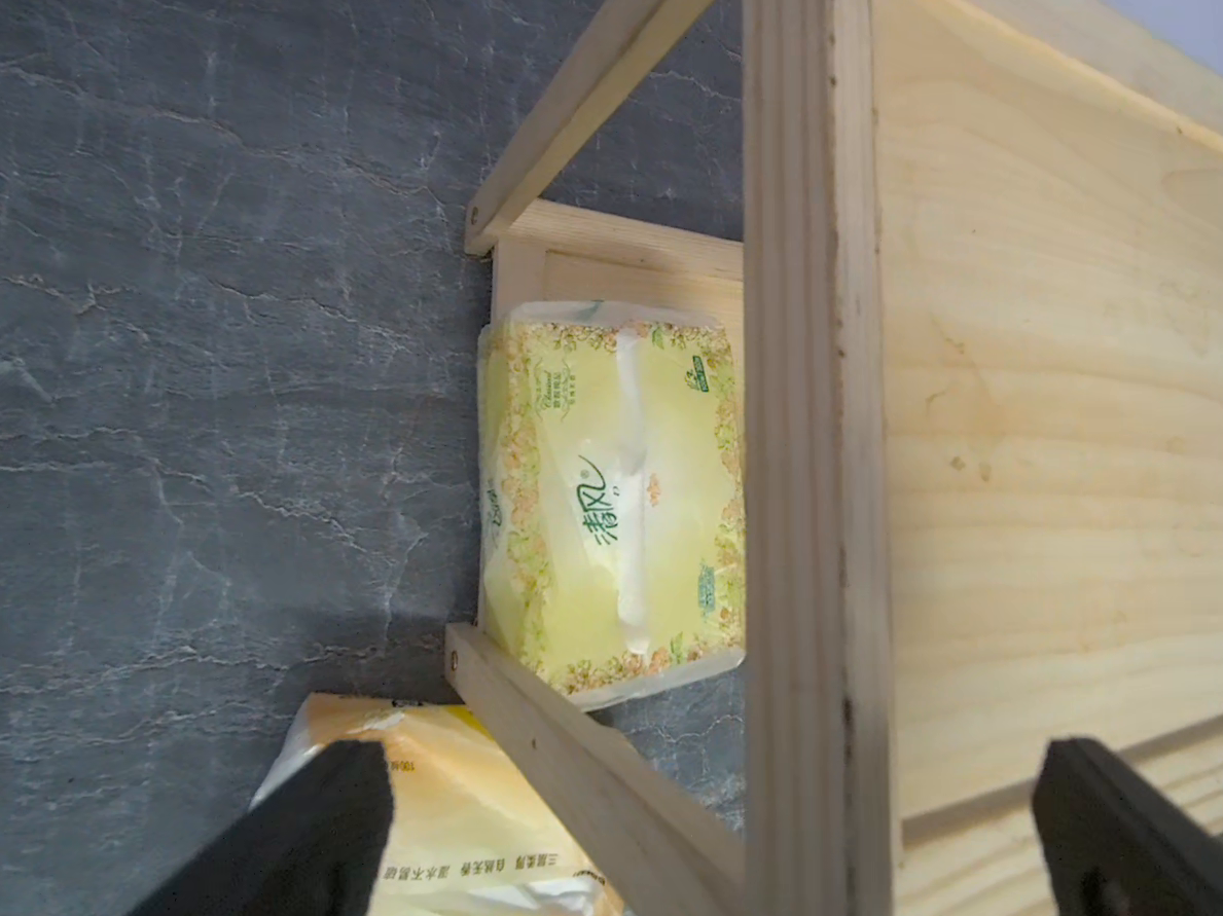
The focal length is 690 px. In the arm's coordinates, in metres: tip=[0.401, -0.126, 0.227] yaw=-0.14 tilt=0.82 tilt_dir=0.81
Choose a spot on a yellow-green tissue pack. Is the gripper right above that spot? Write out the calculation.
Yellow-green tissue pack: at (612, 540)
Going straight down, the gripper lands at: (414, 604)
Error right in the picture: about 0.054 m
Error up in the picture: about 0.024 m
Picture right, in the arm's axes = (cos(yaw), sin(yaw)) = (cos(-0.14), sin(-0.14)) = (0.990, -0.140)
Picture up, in the arm's axes = (-sin(yaw), cos(yaw)) = (0.140, 0.990)
Move = error right * picture right + error up * picture up = 0.054 * (0.990, -0.140) + 0.024 * (0.140, 0.990) = (0.057, 0.016) m
Goal = tip + move = (0.401, -0.126) + (0.057, 0.016) = (0.458, -0.110) m
Distance to move = sqrt(0.057^2 + 0.016^2) = 0.059 m
Lined up (within 0.02 m)? 0.059 >= 0.02, so no
